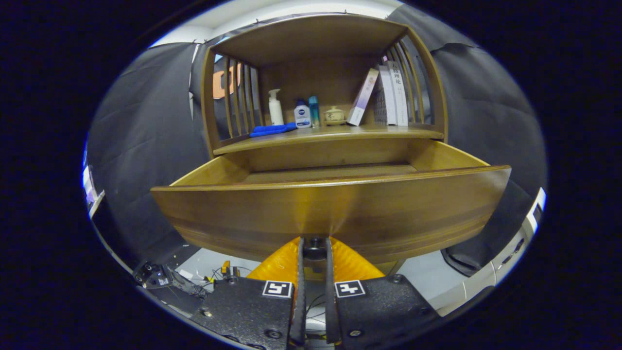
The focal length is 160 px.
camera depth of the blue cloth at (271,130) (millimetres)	492
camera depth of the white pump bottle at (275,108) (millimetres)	523
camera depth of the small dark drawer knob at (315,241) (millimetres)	130
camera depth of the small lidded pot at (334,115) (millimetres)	513
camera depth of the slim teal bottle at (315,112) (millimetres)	557
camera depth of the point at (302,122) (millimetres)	574
